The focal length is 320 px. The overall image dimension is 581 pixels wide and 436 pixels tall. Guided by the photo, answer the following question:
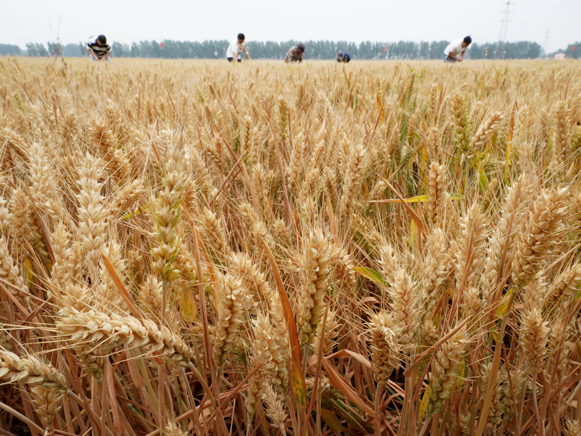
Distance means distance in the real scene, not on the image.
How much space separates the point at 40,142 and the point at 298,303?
1142 millimetres

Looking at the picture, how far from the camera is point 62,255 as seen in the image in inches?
29.3

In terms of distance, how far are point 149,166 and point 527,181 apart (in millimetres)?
1287

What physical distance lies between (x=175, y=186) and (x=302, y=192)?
640mm

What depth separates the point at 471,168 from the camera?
73.5 inches

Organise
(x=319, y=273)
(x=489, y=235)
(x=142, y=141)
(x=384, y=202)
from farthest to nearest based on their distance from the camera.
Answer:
(x=384, y=202), (x=142, y=141), (x=489, y=235), (x=319, y=273)

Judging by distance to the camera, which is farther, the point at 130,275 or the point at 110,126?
the point at 110,126

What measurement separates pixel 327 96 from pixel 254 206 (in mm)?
1664

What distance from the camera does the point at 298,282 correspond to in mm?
1007

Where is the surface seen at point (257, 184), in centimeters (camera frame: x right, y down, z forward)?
(-13, -13, 126)

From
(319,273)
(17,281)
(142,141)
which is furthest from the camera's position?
(142,141)

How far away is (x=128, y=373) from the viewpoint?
42.9 inches

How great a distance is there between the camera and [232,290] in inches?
24.8

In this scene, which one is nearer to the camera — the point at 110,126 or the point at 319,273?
the point at 319,273

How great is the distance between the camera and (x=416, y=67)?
20.6ft

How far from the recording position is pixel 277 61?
1656cm

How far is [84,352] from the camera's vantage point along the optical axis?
528 millimetres

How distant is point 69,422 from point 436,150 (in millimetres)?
1714

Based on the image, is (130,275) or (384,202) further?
(384,202)

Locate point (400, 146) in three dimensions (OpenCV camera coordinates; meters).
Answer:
(0.65, -0.42, 1.89)

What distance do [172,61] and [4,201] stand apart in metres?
14.8

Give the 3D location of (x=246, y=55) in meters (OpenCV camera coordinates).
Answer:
(-1.32, -4.91, 9.64)

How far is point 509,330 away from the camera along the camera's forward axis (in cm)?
126
